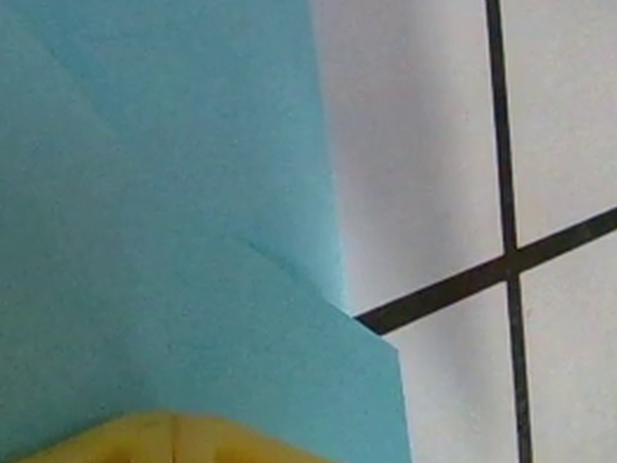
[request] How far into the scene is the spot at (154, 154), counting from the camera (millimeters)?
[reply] 95 mm.
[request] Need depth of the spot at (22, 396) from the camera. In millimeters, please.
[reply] 85 mm.
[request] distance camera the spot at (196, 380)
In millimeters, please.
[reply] 100 mm.
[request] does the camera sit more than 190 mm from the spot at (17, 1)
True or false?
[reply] False.
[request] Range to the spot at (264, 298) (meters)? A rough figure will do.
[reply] 0.11 m.
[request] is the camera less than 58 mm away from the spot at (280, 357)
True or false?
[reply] False.
